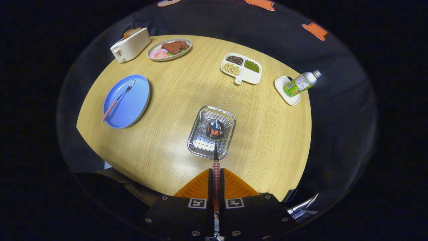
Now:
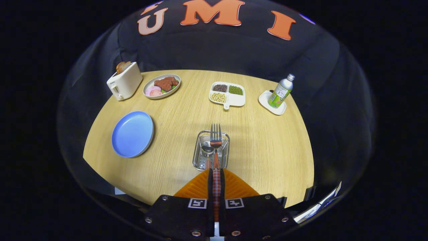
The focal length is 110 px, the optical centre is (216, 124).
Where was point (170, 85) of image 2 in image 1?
[178, 48]
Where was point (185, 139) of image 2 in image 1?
[184, 108]
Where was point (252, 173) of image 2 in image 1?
[247, 162]
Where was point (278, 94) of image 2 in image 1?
[297, 85]
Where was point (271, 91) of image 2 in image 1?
[288, 78]
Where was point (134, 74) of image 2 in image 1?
[142, 39]
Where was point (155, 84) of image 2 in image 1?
[162, 47]
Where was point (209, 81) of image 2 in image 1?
[224, 51]
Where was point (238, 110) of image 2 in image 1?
[249, 88]
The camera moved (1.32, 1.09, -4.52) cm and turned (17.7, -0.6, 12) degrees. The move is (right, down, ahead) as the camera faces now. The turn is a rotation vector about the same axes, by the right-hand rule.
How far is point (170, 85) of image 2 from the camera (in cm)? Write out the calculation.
Same point in image 1: (178, 48)
Lens distortion: too large to triangulate
Depth ≈ 43.8 cm
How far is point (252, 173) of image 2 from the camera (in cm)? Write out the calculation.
Same point in image 1: (247, 162)
Lens distortion: too large to triangulate
Depth ≈ 28.0 cm
